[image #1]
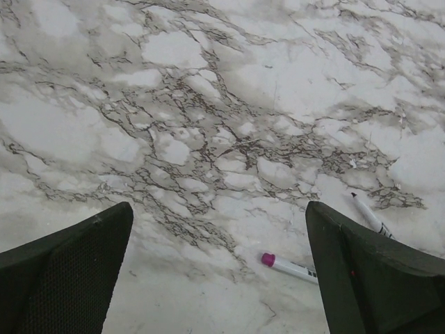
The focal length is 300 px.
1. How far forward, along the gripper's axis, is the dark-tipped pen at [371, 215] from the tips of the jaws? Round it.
approximately 7 centimetres
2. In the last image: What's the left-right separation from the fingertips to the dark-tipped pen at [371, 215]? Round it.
14 centimetres right
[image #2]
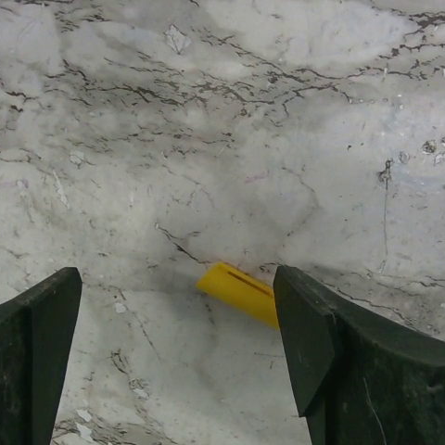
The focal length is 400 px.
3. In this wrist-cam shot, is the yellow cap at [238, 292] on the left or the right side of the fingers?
right
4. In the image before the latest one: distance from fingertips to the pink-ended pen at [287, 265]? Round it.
approximately 12 centimetres
